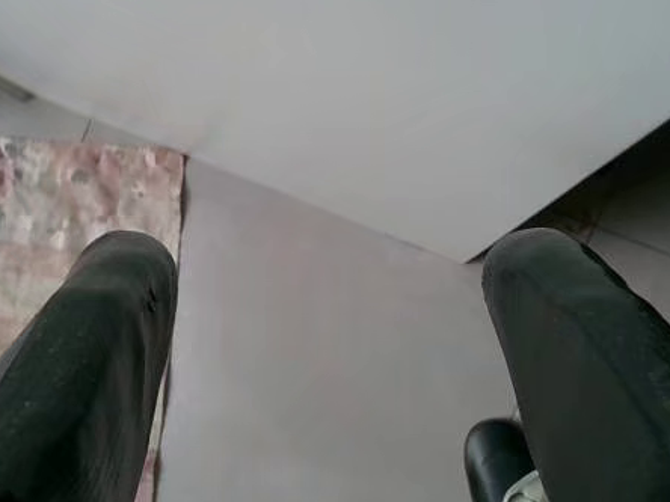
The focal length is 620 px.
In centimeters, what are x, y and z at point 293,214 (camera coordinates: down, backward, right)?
(-4.1, -68.7, -4.7)

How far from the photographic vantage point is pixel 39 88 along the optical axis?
2.213ft

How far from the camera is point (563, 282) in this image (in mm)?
83

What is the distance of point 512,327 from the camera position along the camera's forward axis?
9.7 centimetres

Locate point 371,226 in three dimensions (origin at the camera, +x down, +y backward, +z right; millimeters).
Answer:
(-26, -657, 39)

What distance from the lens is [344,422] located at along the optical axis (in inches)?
26.21

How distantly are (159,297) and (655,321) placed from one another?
0.07 m

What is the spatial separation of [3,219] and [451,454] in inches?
23.86

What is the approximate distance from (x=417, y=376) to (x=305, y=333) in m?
0.13

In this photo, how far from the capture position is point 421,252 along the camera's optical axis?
2.166ft

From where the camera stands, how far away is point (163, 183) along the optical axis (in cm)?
71.5

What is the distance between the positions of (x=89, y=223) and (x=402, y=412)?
16.86 inches

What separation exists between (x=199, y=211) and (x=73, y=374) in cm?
66.2

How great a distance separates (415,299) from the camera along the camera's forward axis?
0.66m

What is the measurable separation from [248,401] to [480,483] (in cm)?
26.7

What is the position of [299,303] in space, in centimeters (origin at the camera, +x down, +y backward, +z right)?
(5.8, -68.0, -4.0)

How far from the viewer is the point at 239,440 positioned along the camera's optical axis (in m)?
0.68

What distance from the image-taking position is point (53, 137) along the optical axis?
2.454 ft
